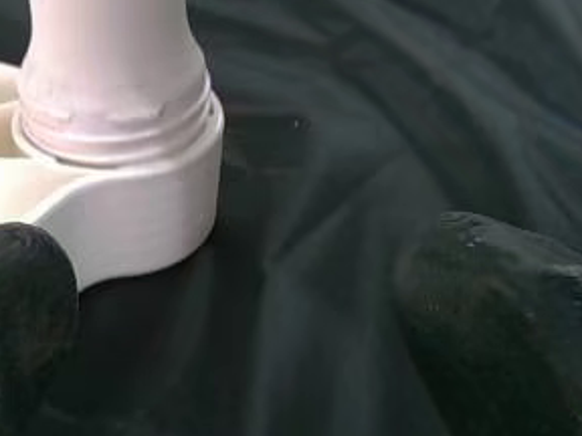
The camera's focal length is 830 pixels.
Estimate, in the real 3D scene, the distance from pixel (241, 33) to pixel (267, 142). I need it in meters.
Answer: 0.069
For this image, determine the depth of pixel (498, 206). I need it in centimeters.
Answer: 24.1
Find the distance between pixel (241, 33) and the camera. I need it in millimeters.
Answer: 307
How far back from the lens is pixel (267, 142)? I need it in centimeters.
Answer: 25.6
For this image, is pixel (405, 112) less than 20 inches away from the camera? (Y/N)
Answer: Y
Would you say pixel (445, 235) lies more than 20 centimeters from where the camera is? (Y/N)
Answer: N
